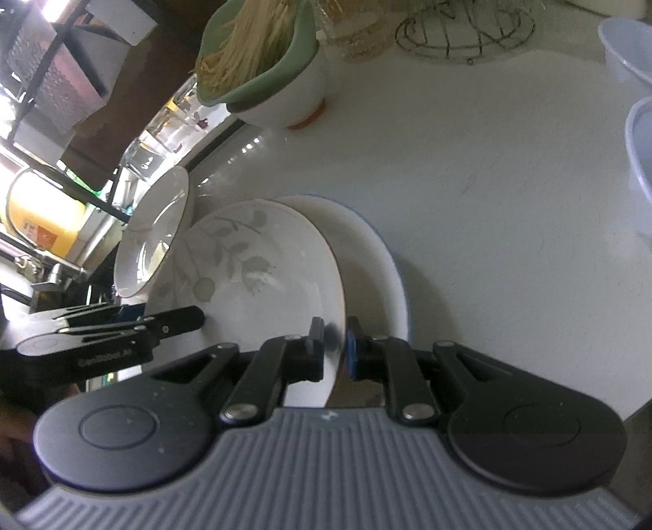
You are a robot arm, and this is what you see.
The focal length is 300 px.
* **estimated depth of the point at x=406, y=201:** 202mm
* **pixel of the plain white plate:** x=378, y=261
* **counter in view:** true
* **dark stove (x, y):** dark stove not found
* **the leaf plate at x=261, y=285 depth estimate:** 195mm
